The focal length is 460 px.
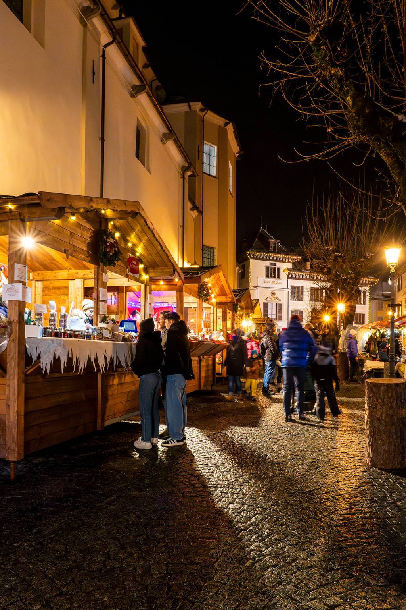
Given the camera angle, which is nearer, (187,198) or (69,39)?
(69,39)

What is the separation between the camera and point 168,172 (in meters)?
20.1

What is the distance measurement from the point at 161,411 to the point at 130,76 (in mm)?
10418

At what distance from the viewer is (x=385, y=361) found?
17219mm

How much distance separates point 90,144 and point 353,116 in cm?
739

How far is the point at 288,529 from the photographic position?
13.3ft

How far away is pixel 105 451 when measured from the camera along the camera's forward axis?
6.74 meters

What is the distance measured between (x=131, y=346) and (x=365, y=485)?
460 centimetres

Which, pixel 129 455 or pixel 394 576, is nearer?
pixel 394 576

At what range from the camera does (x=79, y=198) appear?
6785mm

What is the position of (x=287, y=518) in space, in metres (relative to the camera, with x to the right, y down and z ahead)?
(0.78, 1.98, 4.31)

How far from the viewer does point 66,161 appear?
10.5 meters

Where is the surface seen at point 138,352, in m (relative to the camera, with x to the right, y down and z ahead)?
(-0.98, 0.71, 7.03)

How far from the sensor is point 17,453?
18.5 ft

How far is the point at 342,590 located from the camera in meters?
3.03

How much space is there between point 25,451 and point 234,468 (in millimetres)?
2677

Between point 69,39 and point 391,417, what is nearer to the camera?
point 391,417

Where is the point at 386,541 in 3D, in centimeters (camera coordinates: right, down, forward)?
(153, 196, 385)

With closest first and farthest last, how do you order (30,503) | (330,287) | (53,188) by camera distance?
(30,503), (53,188), (330,287)

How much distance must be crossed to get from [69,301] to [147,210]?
590cm

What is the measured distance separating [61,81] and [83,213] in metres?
4.16

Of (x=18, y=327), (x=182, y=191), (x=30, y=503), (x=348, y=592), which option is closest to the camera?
(x=348, y=592)

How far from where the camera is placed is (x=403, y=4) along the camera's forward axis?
20.3 feet
